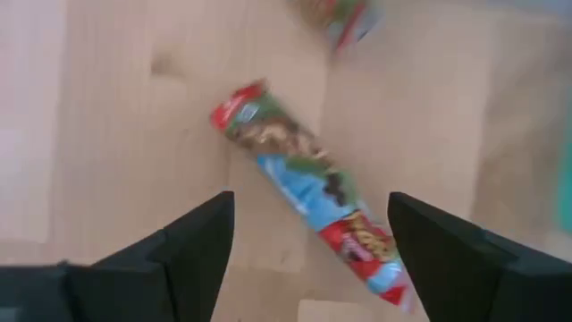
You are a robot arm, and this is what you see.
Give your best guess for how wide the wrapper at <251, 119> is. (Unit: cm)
The wrapper at <251, 119> has a width of 3 centimetres.
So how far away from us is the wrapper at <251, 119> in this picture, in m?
The z-distance from the camera to the wrapper at <251, 119> is 0.14 metres.
